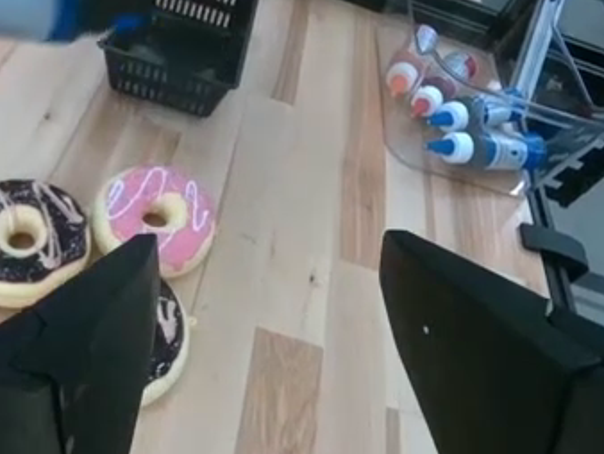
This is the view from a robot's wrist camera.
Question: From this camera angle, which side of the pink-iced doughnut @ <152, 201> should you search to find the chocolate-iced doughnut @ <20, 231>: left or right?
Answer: left

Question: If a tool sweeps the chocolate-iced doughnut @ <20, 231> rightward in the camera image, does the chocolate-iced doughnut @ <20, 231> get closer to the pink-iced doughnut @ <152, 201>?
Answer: yes

